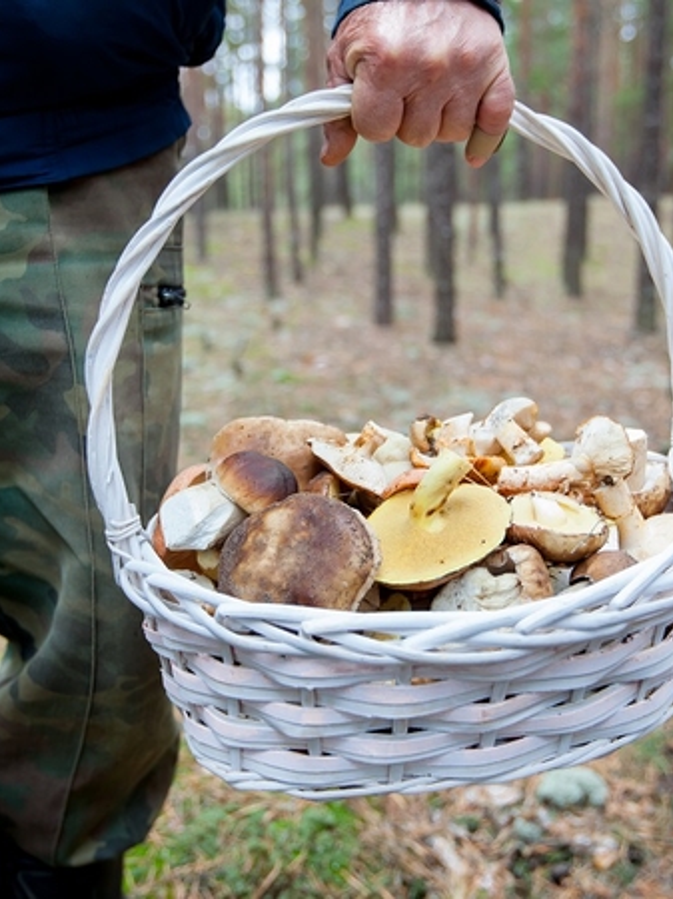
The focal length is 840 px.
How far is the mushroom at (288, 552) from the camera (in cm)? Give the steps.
Endpoints: (220, 553), (380, 553)
True size ≈ 18.4 cm
Size in pixels = 380 - 220 = 160 px
Distance from the camera = focal length × true size / size in pixels = 840 × 18.4 / 160 = 96.6 cm
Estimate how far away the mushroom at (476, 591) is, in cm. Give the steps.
Endpoints: (430, 604), (522, 599)
True size ≈ 11.0 cm
Size in pixels = √((522 - 430)² + (604 - 599)²) = 92 px
Distance from the camera = focal length × true size / size in pixels = 840 × 11.0 / 92 = 100.4 cm
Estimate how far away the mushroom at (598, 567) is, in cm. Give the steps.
Endpoints: (569, 584), (631, 556)
True size ≈ 8.4 cm
Size in pixels = √((631 - 569)² + (584 - 556)²) = 68 px
Distance from the camera = focal length × true size / size in pixels = 840 × 8.4 / 68 = 103.8 cm
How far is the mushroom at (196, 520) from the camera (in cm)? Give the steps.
Endpoints: (158, 515), (244, 515)
True size ≈ 11.1 cm
Size in pixels = 244 - 158 = 86 px
Distance from the camera = focal length × true size / size in pixels = 840 × 11.1 / 86 = 108.4 cm
